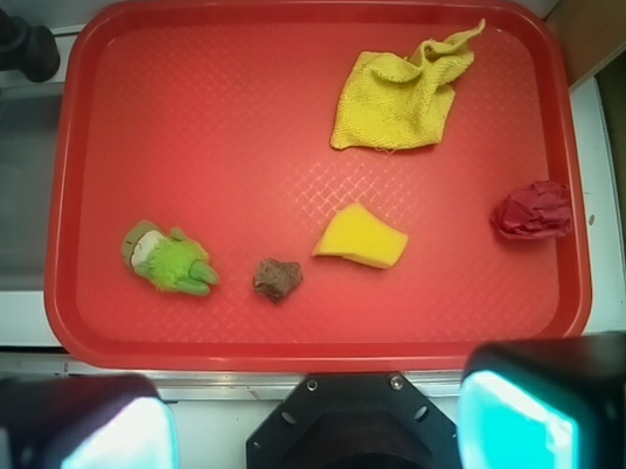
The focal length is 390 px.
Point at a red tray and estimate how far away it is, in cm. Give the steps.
Pixel: (315, 30)
Endpoints: (54, 183), (579, 183)
Apparent span = 579 − 54 = 525 px
Real span ≈ 40.3 cm
Depth = focal length × real span ÷ apparent span = 390 × 40.3 ÷ 525 = 29.9 cm
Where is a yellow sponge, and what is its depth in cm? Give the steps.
Pixel: (363, 240)
Endpoints: (328, 224), (394, 263)
Apparent span = √((394 − 328)² + (263 − 224)²) = 77 px
Real span ≈ 5.3 cm
Depth = focal length × real span ÷ apparent span = 390 × 5.3 ÷ 77 = 26.8 cm
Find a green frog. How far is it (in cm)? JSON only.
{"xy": [168, 260], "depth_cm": 25.8}
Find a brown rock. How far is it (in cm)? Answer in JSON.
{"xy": [276, 278], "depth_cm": 25.9}
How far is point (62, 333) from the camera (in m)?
0.271
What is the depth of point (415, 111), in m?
0.285
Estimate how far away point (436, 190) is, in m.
0.298
